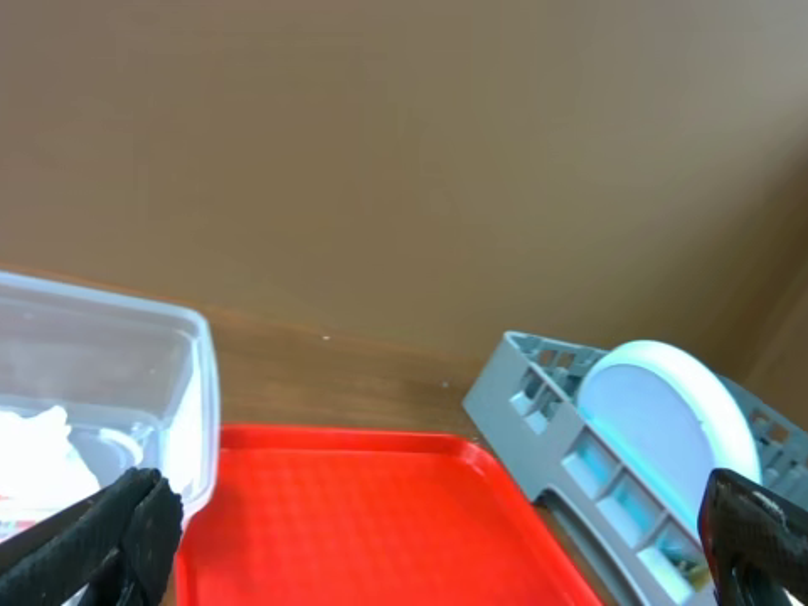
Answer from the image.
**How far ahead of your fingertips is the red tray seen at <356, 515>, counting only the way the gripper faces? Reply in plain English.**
The forward distance from the fingertips along the approach axis to the red tray seen at <356, 515> is 22.9 cm.

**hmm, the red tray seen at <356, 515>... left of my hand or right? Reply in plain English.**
The side of the gripper that the red tray seen at <356, 515> is on is the left.

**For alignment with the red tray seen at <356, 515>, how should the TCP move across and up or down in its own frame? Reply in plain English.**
To line the gripper up with the red tray seen at <356, 515> in its own frame, it should move 6.4 cm to the left and 25.3 cm down.

